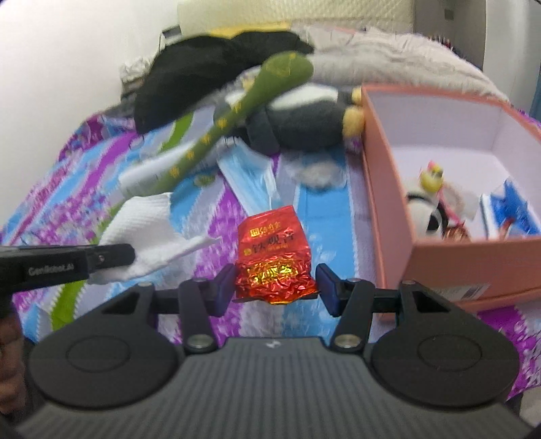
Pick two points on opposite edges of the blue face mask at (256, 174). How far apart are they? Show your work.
Real size: about 7.3 cm
Edges: (231, 189), (272, 165)
Apparent size = sqrt((272 - 231)^2 + (189 - 165)^2) = 48 px
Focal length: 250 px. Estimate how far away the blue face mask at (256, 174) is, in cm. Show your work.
Depth = focal length * real size / apparent size = 250 * 7.3 / 48 = 38.0 cm
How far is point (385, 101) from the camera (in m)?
0.37
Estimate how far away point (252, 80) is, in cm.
44.8
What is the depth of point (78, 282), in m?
0.29
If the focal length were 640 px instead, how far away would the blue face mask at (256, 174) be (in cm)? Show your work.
Depth = focal length * real size / apparent size = 640 * 7.3 / 48 = 97.3 cm
